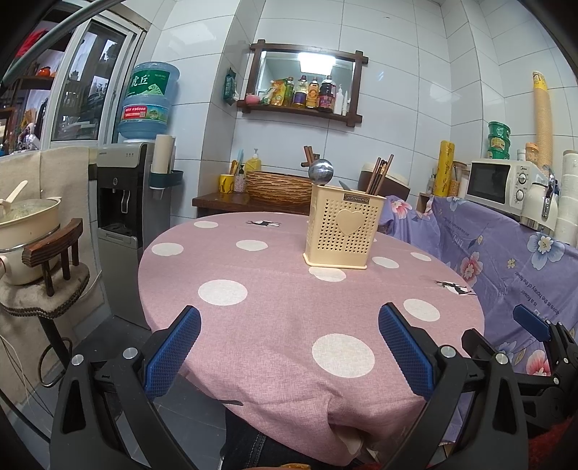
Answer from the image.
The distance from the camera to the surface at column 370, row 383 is 7.0 in.
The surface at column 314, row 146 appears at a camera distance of 50.3 in.
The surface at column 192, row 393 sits 28.3 in from the camera.
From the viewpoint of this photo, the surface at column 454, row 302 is 13.3 in away.
